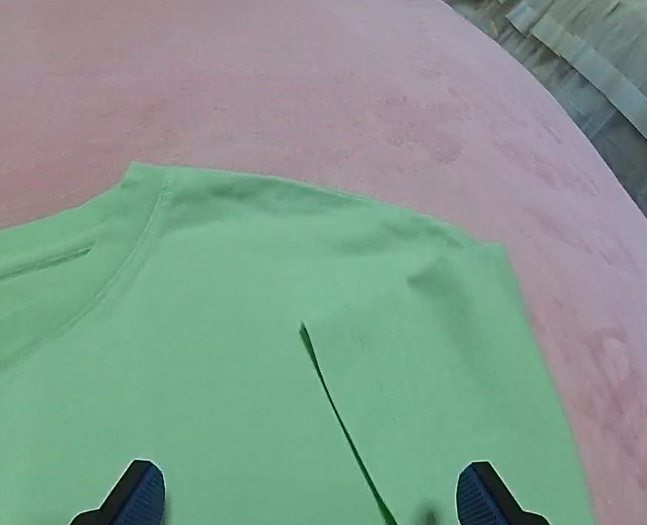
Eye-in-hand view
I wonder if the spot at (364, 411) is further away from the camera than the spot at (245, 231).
No.
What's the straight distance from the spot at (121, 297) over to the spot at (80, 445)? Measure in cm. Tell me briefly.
About 4.9 cm, straight-line.
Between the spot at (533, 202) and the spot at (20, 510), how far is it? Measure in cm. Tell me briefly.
roughly 28.8 cm
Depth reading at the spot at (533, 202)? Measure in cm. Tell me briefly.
I'd say 25.8 cm.
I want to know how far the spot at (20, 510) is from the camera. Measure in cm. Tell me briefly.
The depth is 8.6 cm.
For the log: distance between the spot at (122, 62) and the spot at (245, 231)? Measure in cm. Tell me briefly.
Roughly 16.1 cm.
